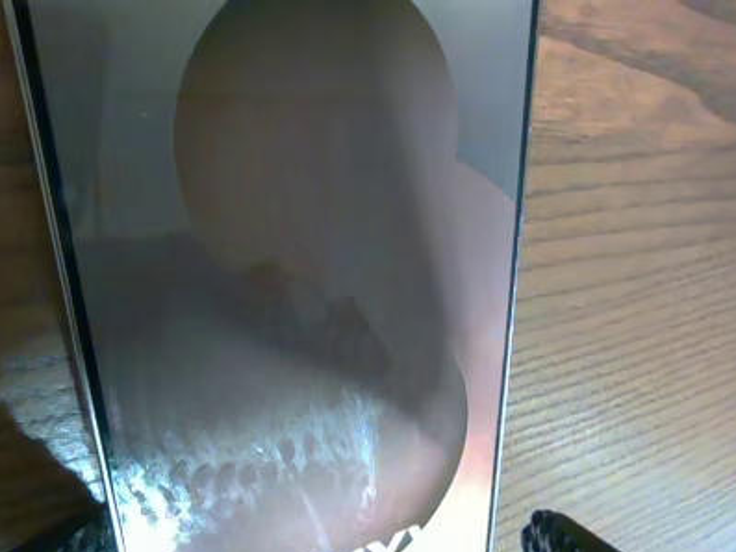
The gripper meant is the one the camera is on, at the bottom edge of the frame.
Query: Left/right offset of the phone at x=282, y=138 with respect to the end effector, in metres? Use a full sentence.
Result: The horizontal offset in the image from the tool tip to the phone at x=282, y=138 is 0.004 metres left.
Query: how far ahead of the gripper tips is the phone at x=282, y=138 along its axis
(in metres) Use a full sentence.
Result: Looking down the gripper's axis, the fingertips are behind the phone at x=282, y=138 by 0.019 metres.
